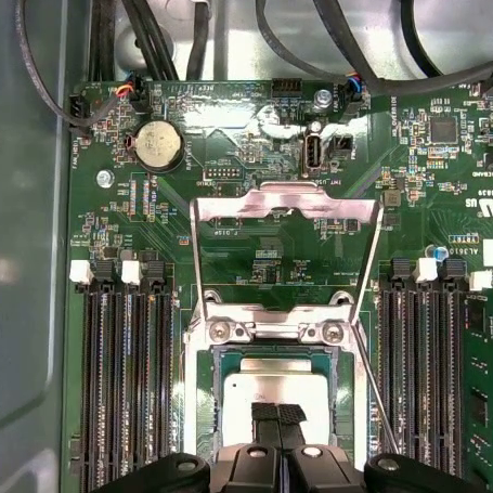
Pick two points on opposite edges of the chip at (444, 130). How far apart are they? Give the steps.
Real size ~ 1.2 cm
Opposite edges: (429, 130), (456, 130)
Apparent size = 456 - 429 = 27 px
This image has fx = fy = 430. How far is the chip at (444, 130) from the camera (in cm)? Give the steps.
Distance from the camera = focal length * real size / apparent size = 430 * 1.2 / 27 = 19.1 cm
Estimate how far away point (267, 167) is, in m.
0.185
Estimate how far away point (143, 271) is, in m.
0.178
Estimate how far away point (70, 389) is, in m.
0.180
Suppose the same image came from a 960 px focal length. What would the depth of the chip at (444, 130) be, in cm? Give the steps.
Distance from the camera = focal length * real size / apparent size = 960 * 1.2 / 27 = 42.7 cm
